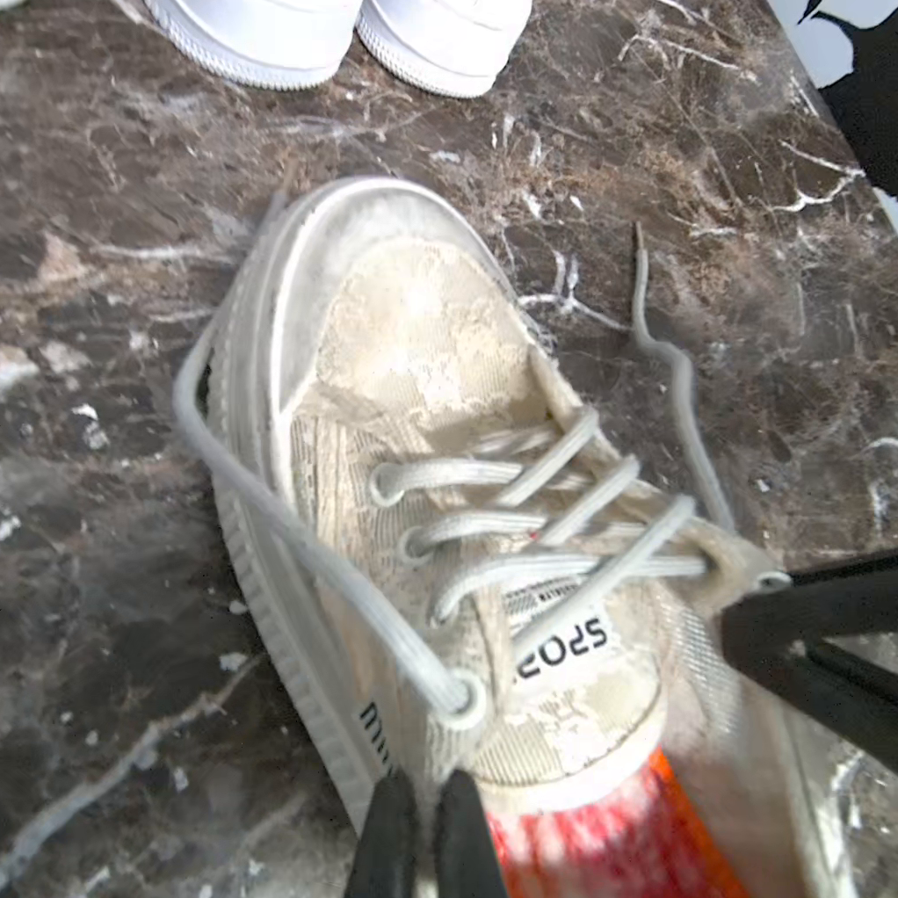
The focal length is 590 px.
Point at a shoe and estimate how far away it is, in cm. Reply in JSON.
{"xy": [257, 14], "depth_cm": 19.6}
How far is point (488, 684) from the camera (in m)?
0.101
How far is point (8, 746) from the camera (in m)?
0.132
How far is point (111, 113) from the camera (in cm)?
19.4
